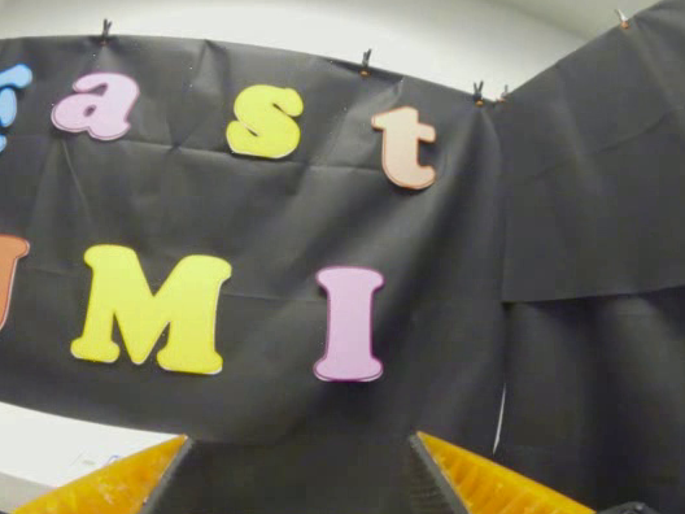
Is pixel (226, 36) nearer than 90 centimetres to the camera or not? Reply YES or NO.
NO.
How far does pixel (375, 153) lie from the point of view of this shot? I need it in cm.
Approximately 107 centimetres.
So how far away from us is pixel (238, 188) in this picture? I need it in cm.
About 96 centimetres.
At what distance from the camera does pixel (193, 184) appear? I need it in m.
Looks like 0.94 metres.
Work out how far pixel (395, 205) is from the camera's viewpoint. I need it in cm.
Its depth is about 106 centimetres.
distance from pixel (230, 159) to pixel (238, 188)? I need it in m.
About 0.10 metres, straight-line.
